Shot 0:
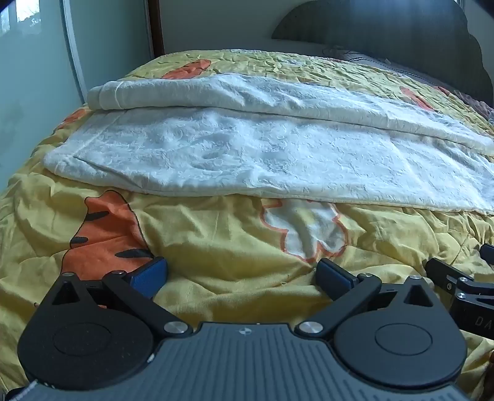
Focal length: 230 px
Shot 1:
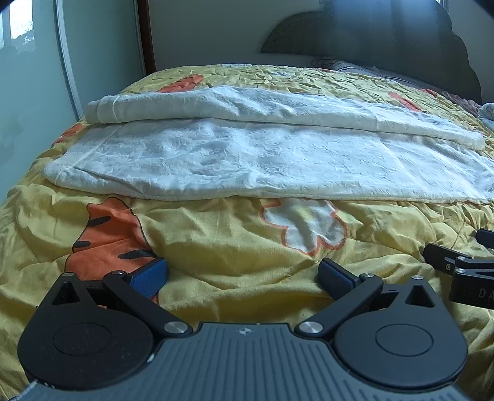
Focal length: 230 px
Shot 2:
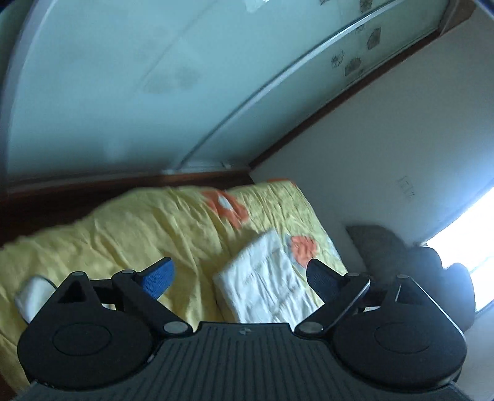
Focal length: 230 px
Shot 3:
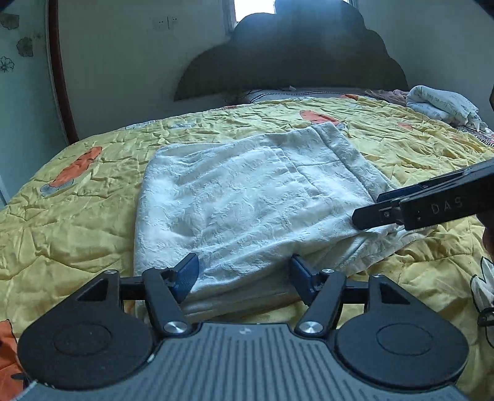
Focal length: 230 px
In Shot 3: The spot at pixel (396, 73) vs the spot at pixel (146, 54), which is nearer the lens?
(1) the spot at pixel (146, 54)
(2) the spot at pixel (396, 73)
1
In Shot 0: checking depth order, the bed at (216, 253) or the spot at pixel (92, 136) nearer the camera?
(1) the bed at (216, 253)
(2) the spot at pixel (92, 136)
1
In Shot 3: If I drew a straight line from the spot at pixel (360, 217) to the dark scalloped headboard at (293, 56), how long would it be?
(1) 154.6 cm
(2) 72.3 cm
1
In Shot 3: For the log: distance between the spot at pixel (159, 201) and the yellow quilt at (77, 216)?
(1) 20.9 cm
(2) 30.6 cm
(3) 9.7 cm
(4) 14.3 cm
4
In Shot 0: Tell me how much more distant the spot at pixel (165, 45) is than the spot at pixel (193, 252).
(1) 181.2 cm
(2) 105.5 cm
2
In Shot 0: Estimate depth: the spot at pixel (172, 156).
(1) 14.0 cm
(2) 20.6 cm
2
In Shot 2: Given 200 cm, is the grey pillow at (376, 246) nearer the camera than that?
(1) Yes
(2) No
1
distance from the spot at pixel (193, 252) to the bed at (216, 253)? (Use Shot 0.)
1.5 cm
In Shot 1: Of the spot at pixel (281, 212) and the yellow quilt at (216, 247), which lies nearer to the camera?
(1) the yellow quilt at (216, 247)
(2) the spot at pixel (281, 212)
1
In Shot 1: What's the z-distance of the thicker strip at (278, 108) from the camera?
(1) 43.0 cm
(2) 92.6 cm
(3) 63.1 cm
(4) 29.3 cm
4
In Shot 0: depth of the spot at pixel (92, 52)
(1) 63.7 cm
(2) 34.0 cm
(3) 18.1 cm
1
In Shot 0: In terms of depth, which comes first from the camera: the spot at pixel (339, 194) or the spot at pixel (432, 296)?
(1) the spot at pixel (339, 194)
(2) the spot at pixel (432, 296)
2
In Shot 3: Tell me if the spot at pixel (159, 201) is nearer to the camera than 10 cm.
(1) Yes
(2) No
2
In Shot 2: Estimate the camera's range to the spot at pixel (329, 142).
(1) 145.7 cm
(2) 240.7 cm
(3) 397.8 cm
1
